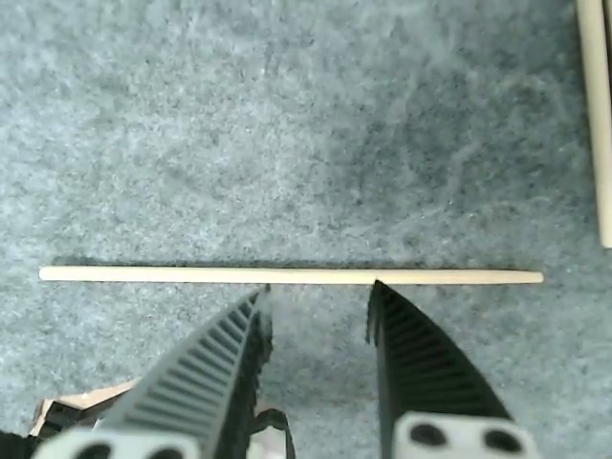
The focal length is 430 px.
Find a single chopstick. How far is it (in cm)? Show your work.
Pixel: (288, 276)
Opposite edges: (39, 273), (543, 278)
Size in the image = sqrt((543 - 39)^2 + (278 - 273)^2) = 504 px
Real size: about 20.0 cm
Depth = focal length * real size / size in the image = 430 * 20.0 / 504 = 17.1 cm
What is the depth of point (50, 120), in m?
0.14
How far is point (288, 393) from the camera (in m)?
0.21
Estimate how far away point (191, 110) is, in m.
0.14
